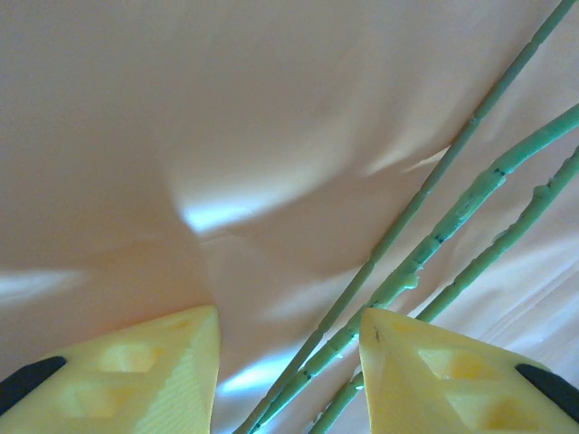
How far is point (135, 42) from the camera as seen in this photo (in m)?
0.060

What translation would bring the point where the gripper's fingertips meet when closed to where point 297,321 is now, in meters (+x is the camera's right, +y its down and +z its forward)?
(0.002, 0.002, 0.012)

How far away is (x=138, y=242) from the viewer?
0.076m

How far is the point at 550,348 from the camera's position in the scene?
0.754 feet

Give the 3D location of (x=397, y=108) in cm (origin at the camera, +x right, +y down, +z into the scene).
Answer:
(2.8, -2.8, 9.1)

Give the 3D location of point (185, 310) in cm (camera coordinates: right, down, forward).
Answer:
(-2.5, 2.3, 8.6)

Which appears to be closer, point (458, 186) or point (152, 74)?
point (152, 74)

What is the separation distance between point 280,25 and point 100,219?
53 mm

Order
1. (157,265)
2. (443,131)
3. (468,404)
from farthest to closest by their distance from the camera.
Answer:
(443,131) → (157,265) → (468,404)

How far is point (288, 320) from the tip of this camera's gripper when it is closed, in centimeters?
1.0

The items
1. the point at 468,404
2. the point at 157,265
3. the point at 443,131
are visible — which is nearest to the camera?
the point at 468,404

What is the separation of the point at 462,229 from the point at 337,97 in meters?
0.076

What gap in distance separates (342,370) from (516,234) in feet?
0.298

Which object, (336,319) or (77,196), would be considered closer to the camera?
(77,196)

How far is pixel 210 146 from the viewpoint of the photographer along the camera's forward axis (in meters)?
0.074

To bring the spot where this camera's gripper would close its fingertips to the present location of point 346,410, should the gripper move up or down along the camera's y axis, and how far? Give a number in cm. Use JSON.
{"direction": "down", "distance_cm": 5.1}

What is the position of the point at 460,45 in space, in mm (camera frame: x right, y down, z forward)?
(45, -45, 92)

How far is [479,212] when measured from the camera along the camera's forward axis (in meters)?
0.127

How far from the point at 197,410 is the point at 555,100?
0.144m

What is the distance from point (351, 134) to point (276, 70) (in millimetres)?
25

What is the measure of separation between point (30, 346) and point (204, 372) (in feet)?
0.122

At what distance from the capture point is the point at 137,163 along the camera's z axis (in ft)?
0.226

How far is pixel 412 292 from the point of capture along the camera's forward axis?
129 millimetres

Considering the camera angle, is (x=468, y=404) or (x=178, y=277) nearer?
(x=468, y=404)

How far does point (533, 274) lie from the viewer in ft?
0.558

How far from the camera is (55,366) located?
0.063 meters

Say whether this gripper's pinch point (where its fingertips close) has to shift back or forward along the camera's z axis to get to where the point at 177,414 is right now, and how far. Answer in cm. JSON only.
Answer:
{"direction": "back", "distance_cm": 3.2}
